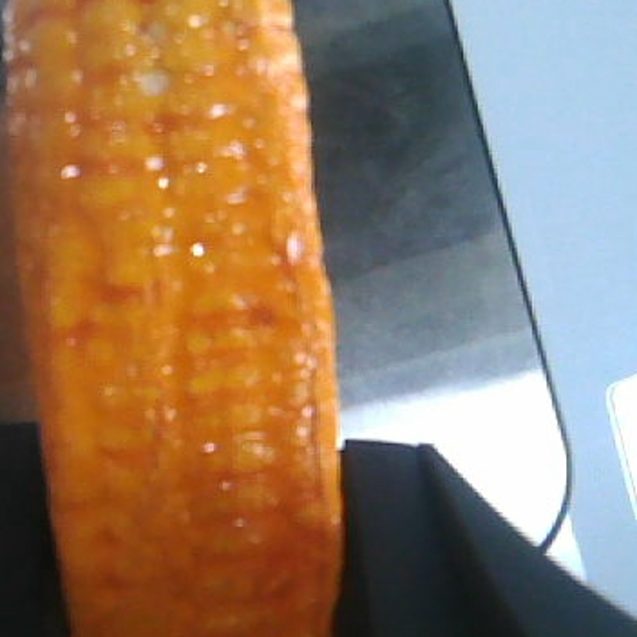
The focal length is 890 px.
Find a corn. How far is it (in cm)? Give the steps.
Pixel: (176, 297)
Endpoints: (27, 318), (325, 285)
Size in the image = √((325 − 27)² + (318 − 285)²) = 300 px
Physical size ≈ 3.2 cm
Depth = focal length × physical size / size in the image = 890 × 3.2 / 300 = 9.5 cm
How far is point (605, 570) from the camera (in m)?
0.234
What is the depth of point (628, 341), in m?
0.245
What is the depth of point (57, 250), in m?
0.089
